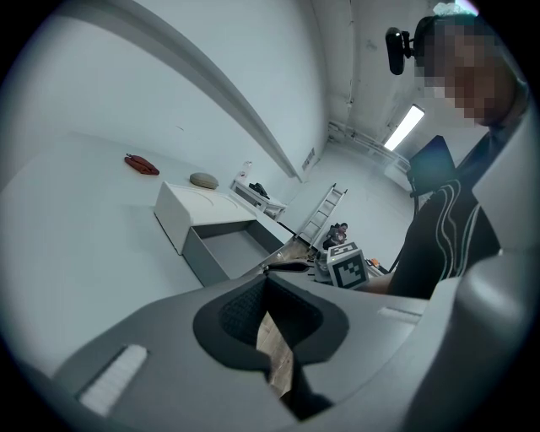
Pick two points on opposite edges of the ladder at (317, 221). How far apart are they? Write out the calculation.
Real span ~ 164.2 cm
Endpoints: (304, 240), (339, 191)
Span in the image = sqrt((339 - 304)**2 + (240 - 191)**2) = 60 px
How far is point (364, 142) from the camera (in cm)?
241.4
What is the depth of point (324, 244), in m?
2.93
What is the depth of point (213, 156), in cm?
112.2
